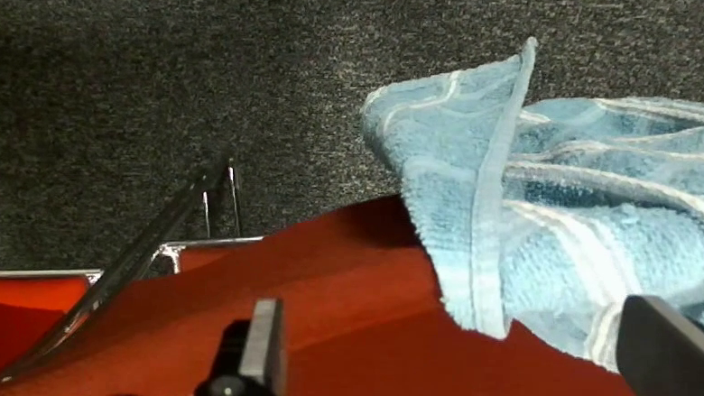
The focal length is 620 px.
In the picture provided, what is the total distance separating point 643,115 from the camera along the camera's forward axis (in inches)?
17.85

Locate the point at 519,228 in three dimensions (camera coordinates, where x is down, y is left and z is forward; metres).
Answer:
(0.009, -0.050, 0.186)

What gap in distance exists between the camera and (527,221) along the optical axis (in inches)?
7.39

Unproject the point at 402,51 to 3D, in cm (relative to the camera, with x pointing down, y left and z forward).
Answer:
(-20.9, -7.3, 91.2)

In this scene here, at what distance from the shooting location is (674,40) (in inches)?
36.20

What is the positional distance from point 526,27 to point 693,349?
0.847 metres

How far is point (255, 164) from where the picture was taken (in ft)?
3.080

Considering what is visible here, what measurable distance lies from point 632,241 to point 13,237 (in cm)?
98.7

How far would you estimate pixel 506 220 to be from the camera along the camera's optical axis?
0.190 m

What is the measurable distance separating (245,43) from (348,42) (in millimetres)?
149

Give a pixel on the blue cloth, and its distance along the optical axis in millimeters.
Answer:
(644, 253), 180 millimeters

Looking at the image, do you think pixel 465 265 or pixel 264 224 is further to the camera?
pixel 264 224

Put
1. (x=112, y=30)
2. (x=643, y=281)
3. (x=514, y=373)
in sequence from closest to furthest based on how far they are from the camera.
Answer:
1. (x=643, y=281)
2. (x=514, y=373)
3. (x=112, y=30)

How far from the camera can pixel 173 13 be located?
89.3cm

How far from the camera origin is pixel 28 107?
2.992 feet

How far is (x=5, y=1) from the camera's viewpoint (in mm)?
883

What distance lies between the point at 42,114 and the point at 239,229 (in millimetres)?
337

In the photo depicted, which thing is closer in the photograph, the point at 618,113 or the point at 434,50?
the point at 618,113
